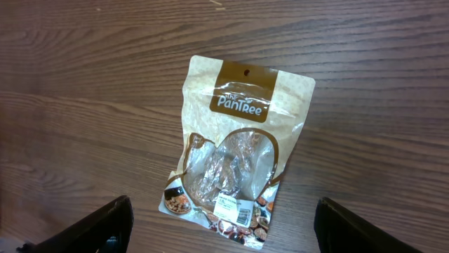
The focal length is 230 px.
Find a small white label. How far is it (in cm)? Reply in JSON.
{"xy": [233, 210], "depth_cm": 29.3}
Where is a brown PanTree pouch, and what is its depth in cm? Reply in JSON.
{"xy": [245, 107], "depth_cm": 27.2}
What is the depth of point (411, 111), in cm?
23.2
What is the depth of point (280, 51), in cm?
27.2
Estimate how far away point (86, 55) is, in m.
0.393
